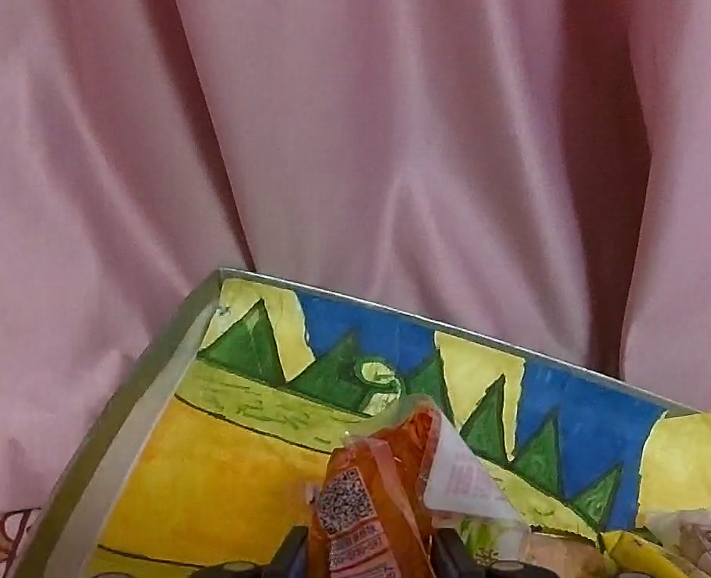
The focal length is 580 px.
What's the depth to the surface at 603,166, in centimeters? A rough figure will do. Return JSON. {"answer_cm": 31}
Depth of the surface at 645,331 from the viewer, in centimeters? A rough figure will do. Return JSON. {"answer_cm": 32}
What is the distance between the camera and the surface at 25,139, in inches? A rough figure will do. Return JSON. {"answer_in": 10}
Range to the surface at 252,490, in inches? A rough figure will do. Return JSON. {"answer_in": 9}
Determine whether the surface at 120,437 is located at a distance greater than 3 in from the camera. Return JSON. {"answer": true}
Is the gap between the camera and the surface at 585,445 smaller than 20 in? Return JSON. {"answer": true}
